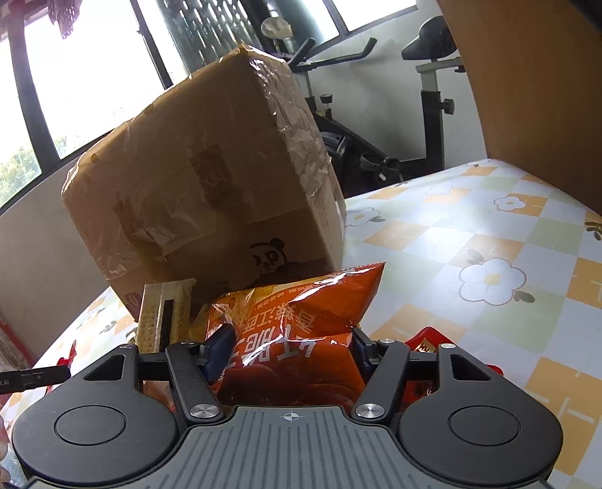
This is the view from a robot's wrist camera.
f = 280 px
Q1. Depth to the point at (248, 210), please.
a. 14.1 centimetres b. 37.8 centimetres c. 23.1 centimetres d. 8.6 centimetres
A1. c

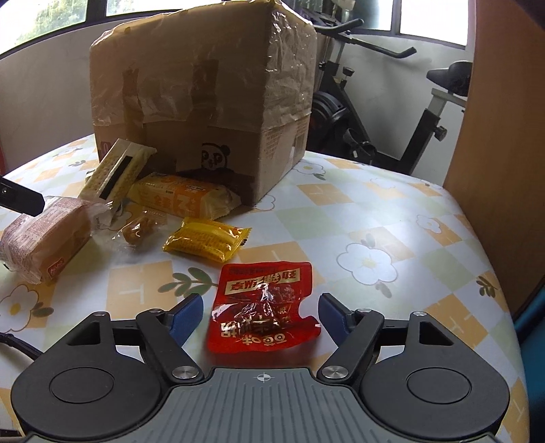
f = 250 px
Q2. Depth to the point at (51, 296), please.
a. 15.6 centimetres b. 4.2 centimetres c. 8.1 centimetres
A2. a

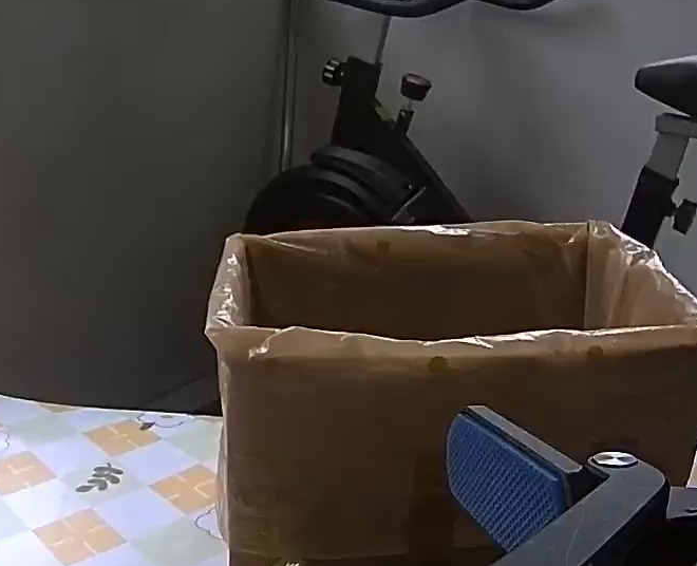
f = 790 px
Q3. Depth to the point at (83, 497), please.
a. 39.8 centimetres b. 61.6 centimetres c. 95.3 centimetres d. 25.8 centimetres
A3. b

